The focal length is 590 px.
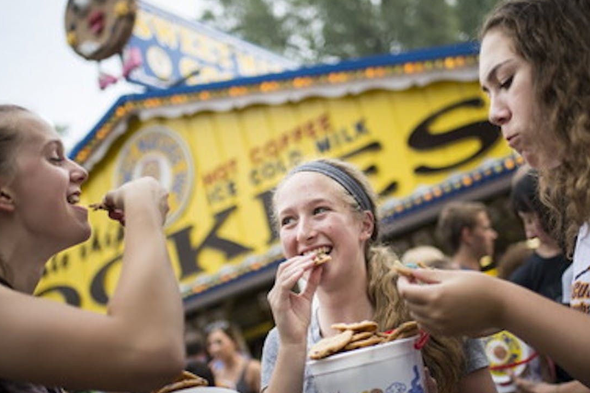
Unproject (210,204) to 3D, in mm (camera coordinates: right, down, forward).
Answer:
(-1360, 126, 9589)

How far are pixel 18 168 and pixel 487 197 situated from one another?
6496 mm

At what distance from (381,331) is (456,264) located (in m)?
2.37

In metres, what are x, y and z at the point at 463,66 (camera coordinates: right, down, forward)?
(1.97, -1.52, 6.90)

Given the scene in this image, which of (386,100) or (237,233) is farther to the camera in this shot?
(237,233)

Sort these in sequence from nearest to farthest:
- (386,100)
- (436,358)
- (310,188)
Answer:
1. (436,358)
2. (310,188)
3. (386,100)

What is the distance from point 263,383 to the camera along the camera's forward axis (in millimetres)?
2159

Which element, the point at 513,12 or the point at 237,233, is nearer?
the point at 513,12

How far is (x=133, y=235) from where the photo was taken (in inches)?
58.6

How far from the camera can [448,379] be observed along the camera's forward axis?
191cm

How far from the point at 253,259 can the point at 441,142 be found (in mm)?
3332

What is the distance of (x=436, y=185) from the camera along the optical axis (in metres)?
7.20

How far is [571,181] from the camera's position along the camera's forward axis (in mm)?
1541

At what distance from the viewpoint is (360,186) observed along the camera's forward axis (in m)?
2.47

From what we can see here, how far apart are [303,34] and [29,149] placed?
2980 centimetres

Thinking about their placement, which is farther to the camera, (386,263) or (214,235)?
(214,235)

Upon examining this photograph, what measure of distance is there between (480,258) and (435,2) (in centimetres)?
2518

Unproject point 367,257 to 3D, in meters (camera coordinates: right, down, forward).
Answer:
(0.30, 0.25, 2.39)

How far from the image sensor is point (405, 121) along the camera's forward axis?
7.56 metres

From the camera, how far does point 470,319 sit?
4.39ft

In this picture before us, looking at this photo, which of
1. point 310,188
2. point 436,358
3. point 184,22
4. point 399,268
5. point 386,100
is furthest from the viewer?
point 184,22

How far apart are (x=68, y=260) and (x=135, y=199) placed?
33.4 feet

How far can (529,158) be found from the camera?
5.52 feet
